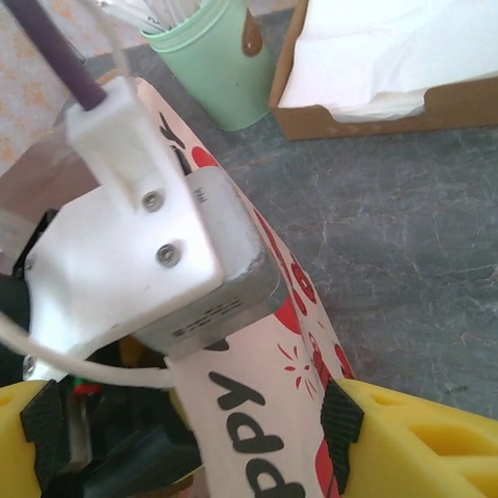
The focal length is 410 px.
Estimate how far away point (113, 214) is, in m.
0.115
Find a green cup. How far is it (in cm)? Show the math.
Location: (217, 52)
Edges: (184, 86), (261, 39)
Span in the image = sqrt((261 - 184)^2 + (86 - 39)^2) = 90 px
Physical span ≈ 9.8 cm
Depth = focal length * physical span / span in the image = 410 * 9.8 / 90 = 44.6 cm
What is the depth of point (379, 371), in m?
0.315
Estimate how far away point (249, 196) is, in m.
0.459
